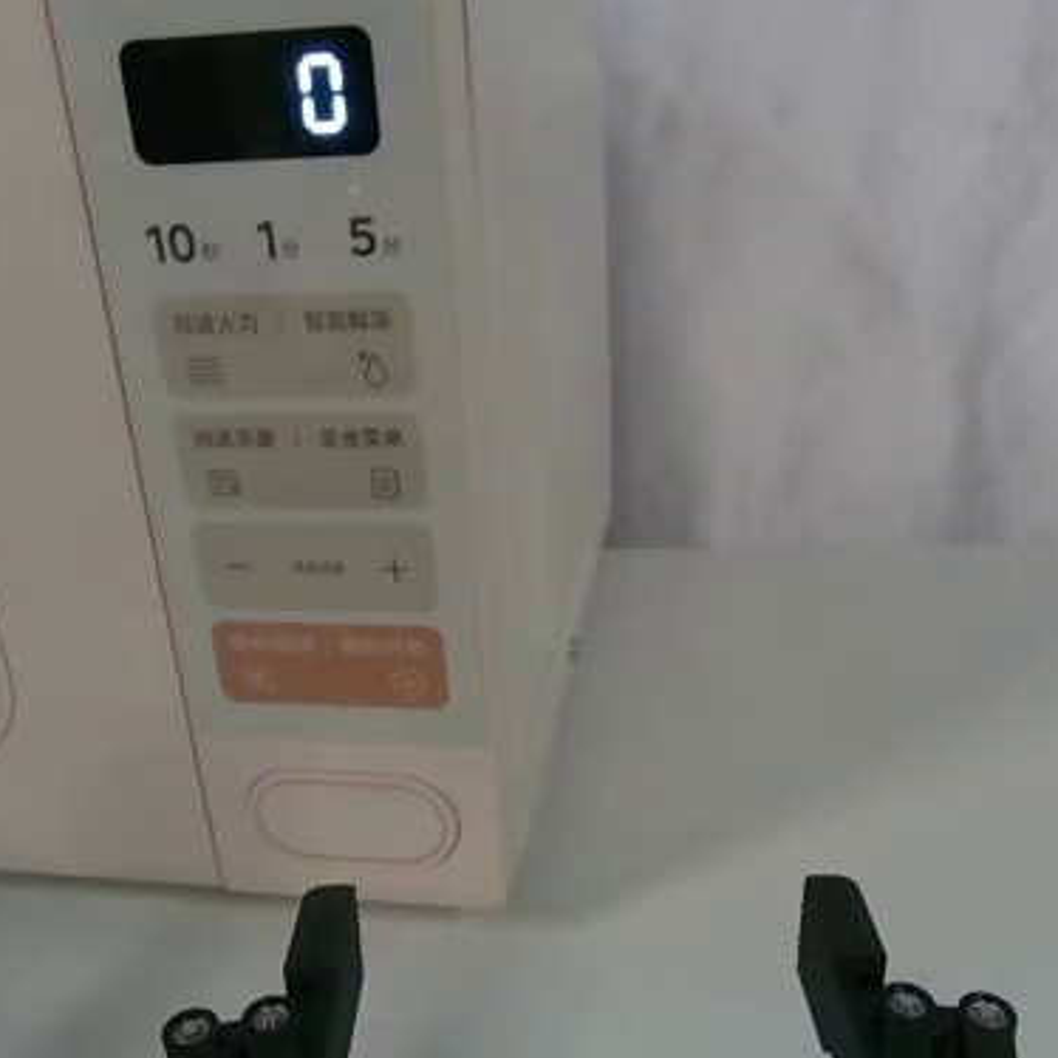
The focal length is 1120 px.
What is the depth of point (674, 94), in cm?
52.5
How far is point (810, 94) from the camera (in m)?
0.520
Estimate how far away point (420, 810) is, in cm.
28.5
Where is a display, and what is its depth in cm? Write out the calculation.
Location: (236, 97)
Opposite edges: (128, 106), (374, 88)
Apparent size = √((374 − 128)² + (106 − 88)²) = 247 px
Real size ≈ 5.1 cm
Depth = focal length × real size ÷ apparent size = 1120 × 5.1 ÷ 247 = 23.1 cm
